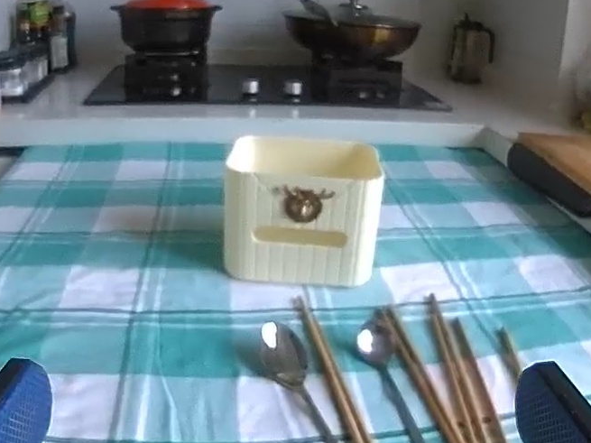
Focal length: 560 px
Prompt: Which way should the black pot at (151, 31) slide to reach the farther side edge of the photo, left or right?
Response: right

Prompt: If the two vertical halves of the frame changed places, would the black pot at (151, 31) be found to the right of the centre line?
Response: yes

